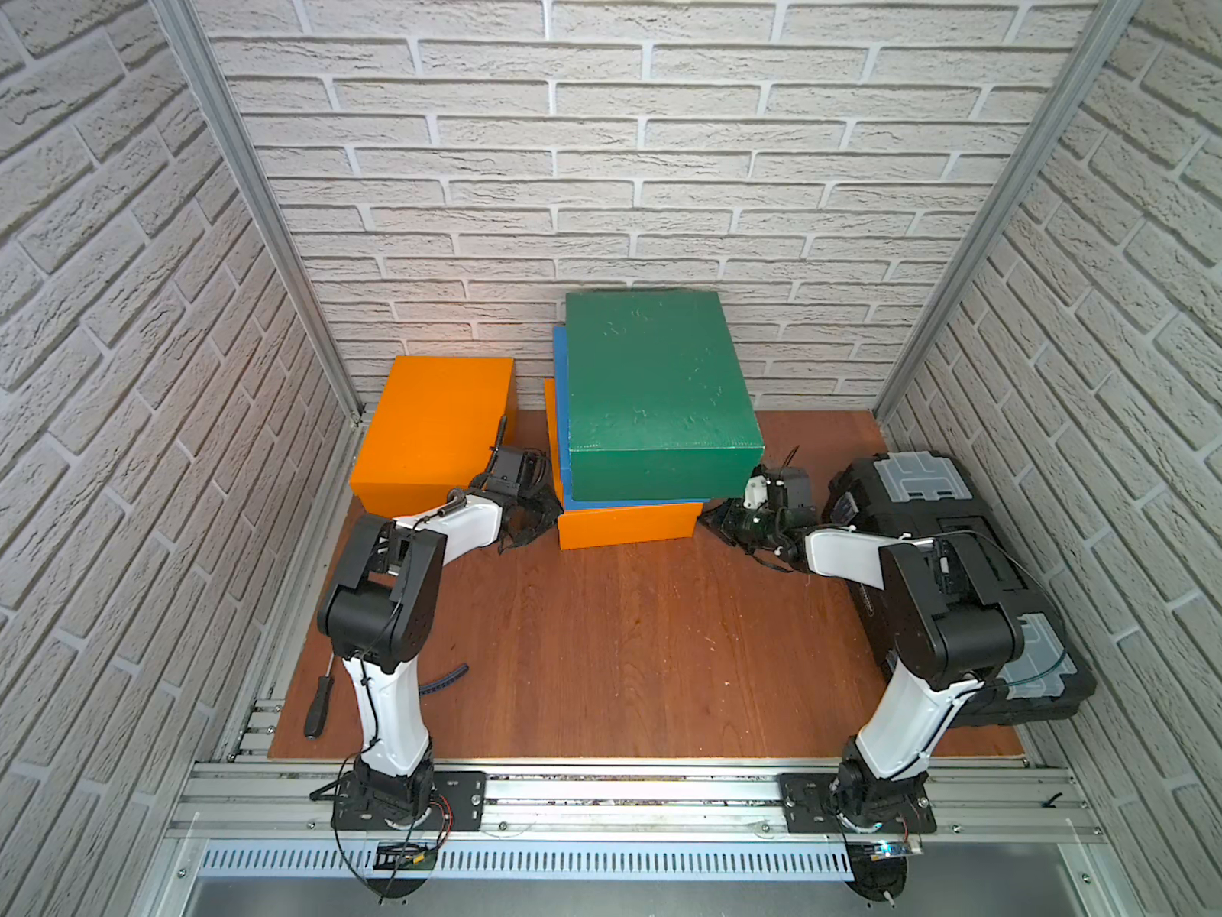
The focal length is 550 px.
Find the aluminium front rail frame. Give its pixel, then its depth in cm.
(606, 822), 74.9 cm
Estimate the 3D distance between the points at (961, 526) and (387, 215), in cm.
104.5
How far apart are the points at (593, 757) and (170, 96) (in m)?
1.056
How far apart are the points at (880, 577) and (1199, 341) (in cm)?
45.4
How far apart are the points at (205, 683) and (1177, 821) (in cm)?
125.1
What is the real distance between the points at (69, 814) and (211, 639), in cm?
24.5
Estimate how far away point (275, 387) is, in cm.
96.3
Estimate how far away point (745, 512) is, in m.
0.892
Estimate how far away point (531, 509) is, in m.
0.868
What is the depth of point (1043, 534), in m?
0.822
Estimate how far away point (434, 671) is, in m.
0.873
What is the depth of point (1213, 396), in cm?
59.3
